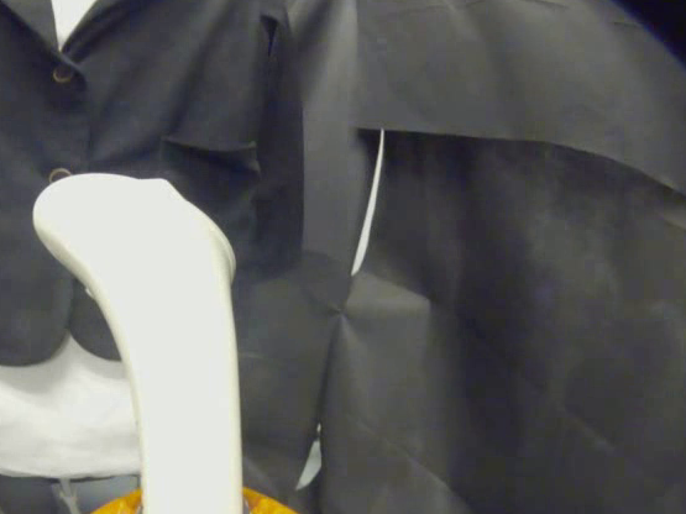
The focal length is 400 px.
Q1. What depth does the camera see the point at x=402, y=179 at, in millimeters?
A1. 939

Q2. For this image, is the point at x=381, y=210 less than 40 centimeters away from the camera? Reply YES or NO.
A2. NO

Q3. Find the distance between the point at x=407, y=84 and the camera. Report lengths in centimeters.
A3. 76.2

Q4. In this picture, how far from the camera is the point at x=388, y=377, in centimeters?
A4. 94.8

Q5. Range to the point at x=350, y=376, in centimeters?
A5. 103.1

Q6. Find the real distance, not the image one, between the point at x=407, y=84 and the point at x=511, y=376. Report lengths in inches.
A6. 26.5

